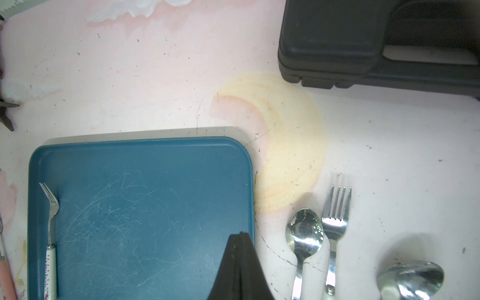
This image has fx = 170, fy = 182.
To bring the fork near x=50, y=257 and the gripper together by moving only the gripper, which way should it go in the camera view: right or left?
left
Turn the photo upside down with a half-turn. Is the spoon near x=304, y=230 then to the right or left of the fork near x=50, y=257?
left
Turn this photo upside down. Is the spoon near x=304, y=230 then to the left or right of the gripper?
left
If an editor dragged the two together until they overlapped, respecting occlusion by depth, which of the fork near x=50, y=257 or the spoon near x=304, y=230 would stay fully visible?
the spoon
